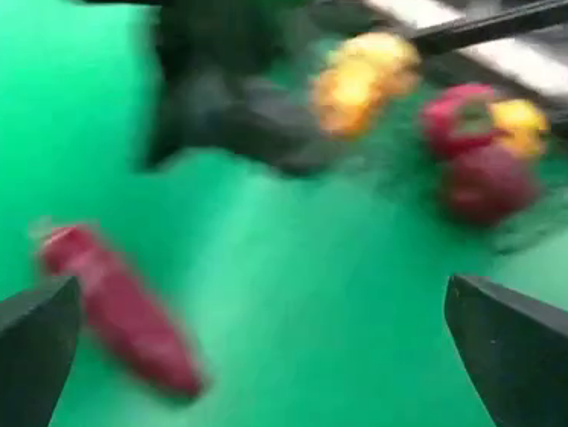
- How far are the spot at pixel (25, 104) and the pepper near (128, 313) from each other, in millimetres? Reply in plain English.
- A straight line from the spot at pixel (25, 104) to the pepper near (128, 313) would be 195 millimeters long.
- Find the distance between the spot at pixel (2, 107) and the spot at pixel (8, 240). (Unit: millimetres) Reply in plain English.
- The Euclidean distance from the spot at pixel (2, 107) to the spot at pixel (8, 240) measures 117 millimeters.
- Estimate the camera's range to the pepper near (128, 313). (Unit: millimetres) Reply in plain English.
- The distance from the camera to the pepper near (128, 313) comes out to 278 millimeters.
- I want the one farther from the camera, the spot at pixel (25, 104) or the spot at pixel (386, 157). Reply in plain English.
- Checking the spot at pixel (25, 104) against the spot at pixel (386, 157), the farther from the camera turns out to be the spot at pixel (386, 157).
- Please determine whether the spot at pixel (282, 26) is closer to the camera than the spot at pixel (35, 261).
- yes
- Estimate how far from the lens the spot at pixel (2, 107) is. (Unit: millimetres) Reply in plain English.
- From the lens, the spot at pixel (2, 107) is about 347 millimeters away.
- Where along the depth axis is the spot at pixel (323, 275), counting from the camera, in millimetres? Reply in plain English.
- The camera sees the spot at pixel (323, 275) at a depth of 377 millimeters.
